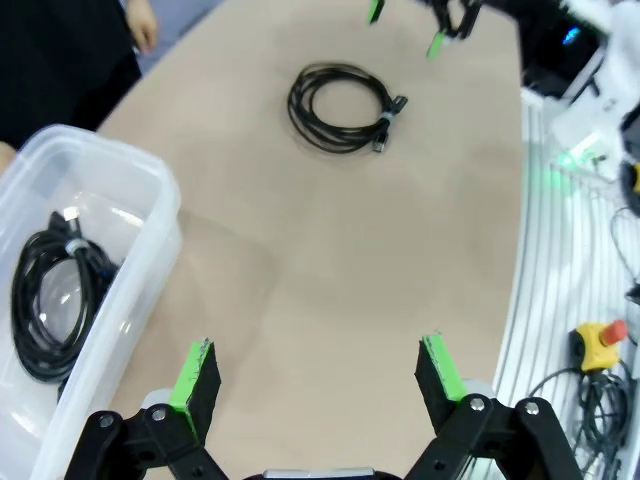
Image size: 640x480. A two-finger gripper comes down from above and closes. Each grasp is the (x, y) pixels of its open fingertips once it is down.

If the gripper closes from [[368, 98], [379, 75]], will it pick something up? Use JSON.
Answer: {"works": true}

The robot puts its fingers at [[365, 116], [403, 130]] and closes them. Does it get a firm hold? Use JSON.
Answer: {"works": true}

